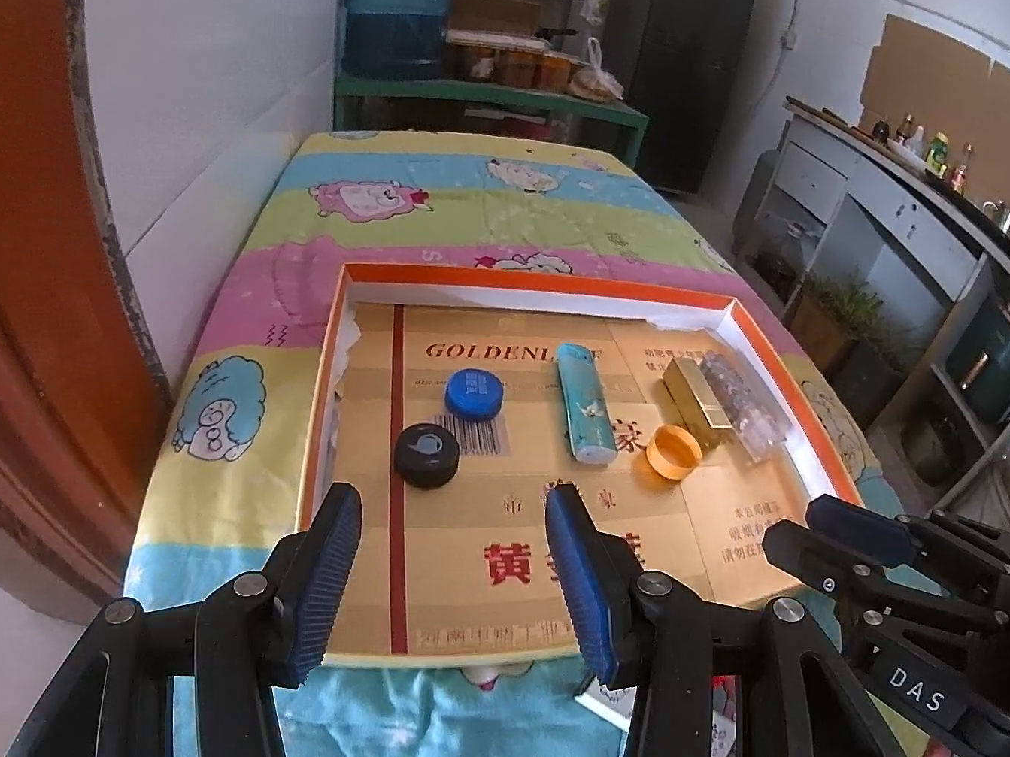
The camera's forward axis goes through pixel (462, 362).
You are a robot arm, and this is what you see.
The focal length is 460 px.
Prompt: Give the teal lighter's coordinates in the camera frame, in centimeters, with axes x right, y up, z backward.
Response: 6.7, -2.1, -23.6

